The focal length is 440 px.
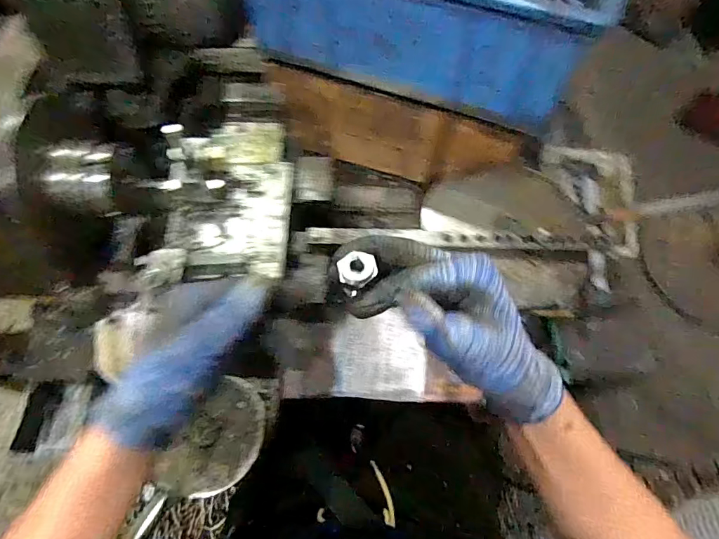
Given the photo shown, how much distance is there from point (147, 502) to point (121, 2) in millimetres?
591

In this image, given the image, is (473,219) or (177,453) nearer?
(177,453)

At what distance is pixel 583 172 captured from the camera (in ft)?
2.26

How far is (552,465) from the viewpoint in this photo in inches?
11.37

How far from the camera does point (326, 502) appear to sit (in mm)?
501

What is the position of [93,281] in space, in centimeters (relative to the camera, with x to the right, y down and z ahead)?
(-29.3, 1.3, 48.6)

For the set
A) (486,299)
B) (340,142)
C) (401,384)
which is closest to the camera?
(486,299)

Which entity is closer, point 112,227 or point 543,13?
point 543,13

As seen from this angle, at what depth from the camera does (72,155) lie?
399 mm

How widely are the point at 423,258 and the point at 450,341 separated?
0.07 meters

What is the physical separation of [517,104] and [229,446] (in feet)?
1.53

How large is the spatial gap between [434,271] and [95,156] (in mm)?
339

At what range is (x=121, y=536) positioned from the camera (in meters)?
0.35

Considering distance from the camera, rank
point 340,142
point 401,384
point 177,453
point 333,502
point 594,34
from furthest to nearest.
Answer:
point 340,142
point 401,384
point 333,502
point 594,34
point 177,453

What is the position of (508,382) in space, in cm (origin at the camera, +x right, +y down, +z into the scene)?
(8.7, 6.6, 25.9)

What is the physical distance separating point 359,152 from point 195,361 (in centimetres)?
51.5

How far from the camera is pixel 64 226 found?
1.556ft

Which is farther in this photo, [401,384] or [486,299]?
[401,384]

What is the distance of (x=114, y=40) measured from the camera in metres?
0.60

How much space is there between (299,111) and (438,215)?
29.1 centimetres

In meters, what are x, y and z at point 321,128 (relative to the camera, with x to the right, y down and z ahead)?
(-0.058, -0.218, 0.684)

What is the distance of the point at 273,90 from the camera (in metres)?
0.55

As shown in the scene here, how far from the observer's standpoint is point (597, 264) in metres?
0.59
